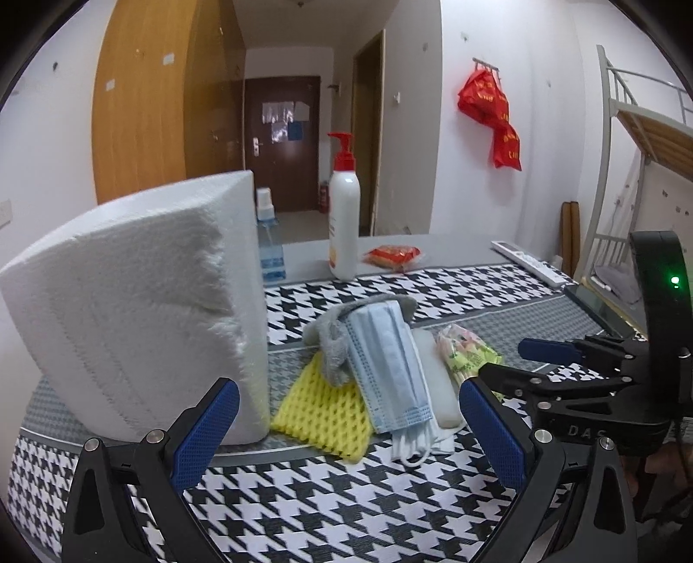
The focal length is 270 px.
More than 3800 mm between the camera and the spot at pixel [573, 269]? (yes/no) No.
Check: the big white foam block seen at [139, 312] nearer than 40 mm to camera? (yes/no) No.
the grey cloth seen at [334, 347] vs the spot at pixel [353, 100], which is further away The spot at pixel [353, 100].
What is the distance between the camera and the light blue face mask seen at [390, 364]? 172 mm.
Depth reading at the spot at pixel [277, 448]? 164 mm.
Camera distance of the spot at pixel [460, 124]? 1101 mm.
